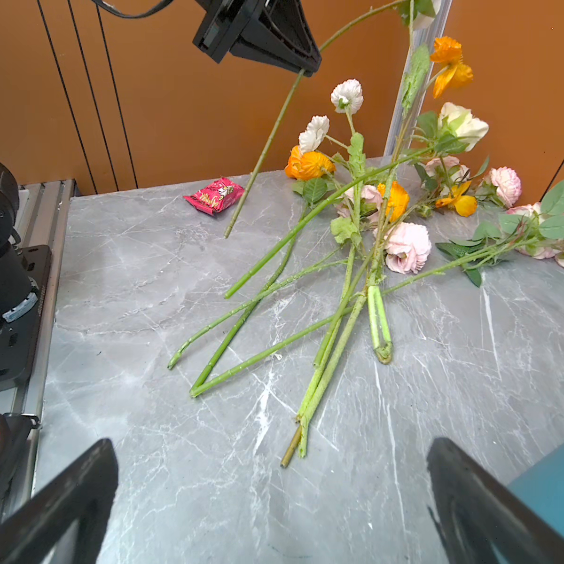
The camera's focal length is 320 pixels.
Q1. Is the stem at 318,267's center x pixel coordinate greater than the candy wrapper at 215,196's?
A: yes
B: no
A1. A

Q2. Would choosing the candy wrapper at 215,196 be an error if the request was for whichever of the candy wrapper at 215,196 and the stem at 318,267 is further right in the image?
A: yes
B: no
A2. A

